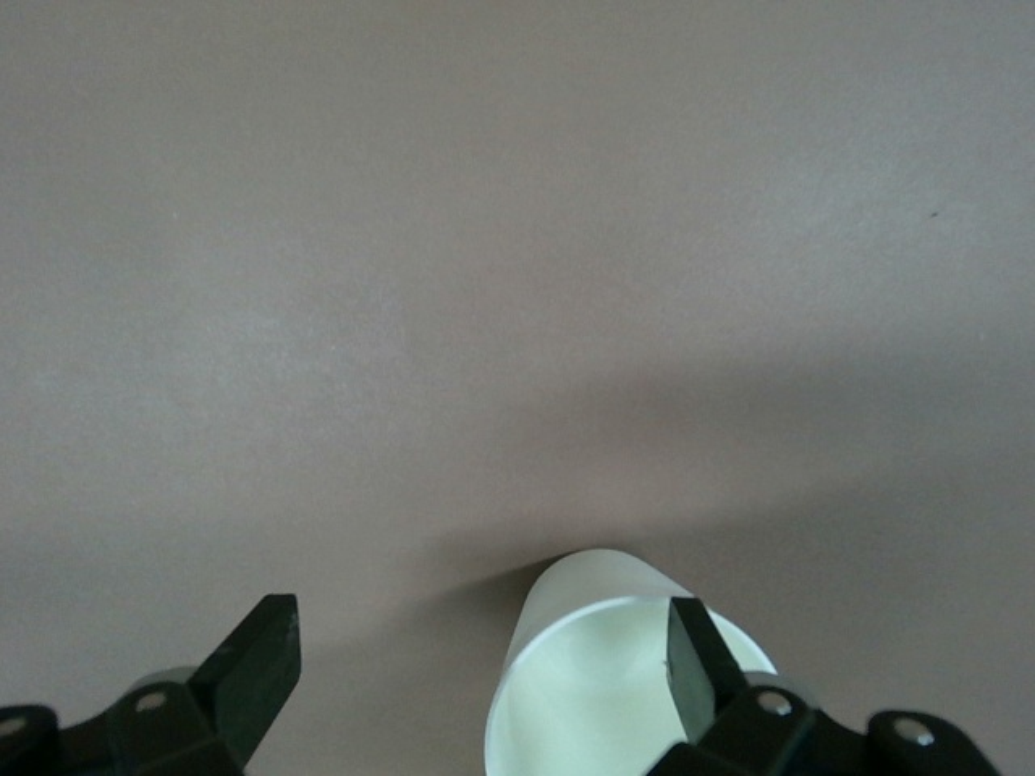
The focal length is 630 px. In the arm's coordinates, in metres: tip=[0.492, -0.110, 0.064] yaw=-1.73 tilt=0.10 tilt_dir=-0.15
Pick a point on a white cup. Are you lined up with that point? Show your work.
White cup: at (584, 704)
Going straight down, the gripper lands at: (495, 562)
Offset right in the picture ≈ 0.031 m
Offset up in the picture ≈ -0.051 m
Picture right, in the arm's axes = (cos(yaw), sin(yaw)) = (cos(-1.73), sin(-1.73)) = (-0.159, -0.987)
Picture up, in the arm's axes = (-sin(yaw), cos(yaw)) = (0.987, -0.159)
Move = offset right × picture right + offset up × picture up = 0.031 × (-0.159, -0.987) + (-0.051) × (0.987, -0.159) = (-0.055, -0.022) m
Goal = tip + move = (0.492, -0.110) + (-0.055, -0.022) = (0.437, -0.132) m
Length of the move = √((-0.055)² + (-0.022)²) = 0.059 m
Lined up (within 0.02 m)? 0.059 ≥ 0.02, so no
